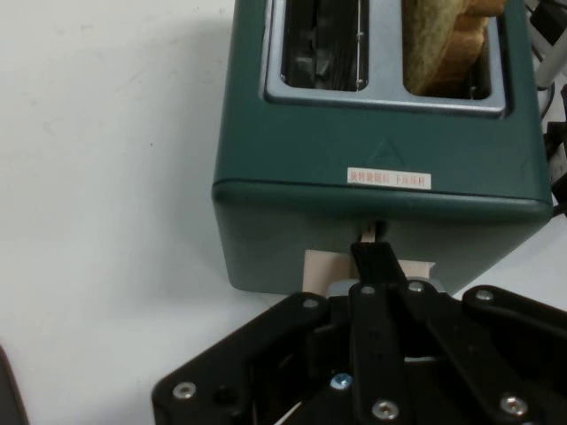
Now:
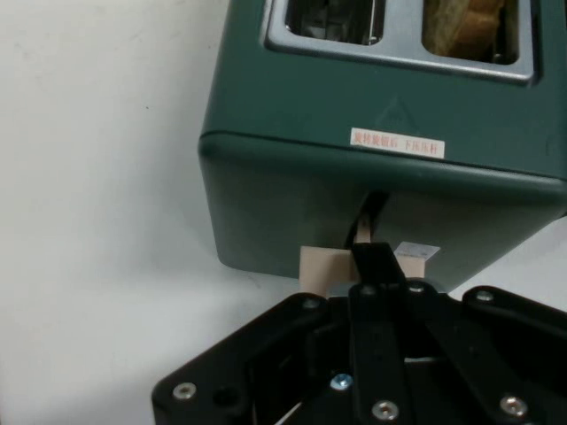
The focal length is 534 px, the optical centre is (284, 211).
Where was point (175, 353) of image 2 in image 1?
hidden
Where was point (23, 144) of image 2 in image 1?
[38, 189]
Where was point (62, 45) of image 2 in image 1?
[66, 91]
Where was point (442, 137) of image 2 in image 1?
[428, 170]
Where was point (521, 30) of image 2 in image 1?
[492, 66]
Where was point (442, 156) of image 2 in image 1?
[429, 187]
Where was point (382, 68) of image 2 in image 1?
[370, 111]
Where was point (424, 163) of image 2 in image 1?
[414, 194]
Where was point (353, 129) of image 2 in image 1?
[349, 169]
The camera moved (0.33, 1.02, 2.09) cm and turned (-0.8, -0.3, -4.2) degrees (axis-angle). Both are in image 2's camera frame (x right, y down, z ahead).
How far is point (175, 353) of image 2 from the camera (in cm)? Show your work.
Same point in image 1: hidden, so can't triangulate
Estimated depth ≈ 29.9 cm
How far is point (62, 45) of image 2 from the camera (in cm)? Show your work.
Same point in image 1: (66, 91)
Lens distortion: small
Without the rotation = (66, 91) rotated by (0.8, 0.3, 4.2) degrees = (78, 68)
Parallax in y = 68 - 45 = 23 px
Pixels from centre = 68 - 211 = -143 px
Depth = (focal length * move down - pixels from centre * move ahead) / parallax = (534 * 1.02 - (-143) * 2.09) / 23 = (544.68 - (-298.87)) / 23 = 843.55 / 23 = 36.7 cm
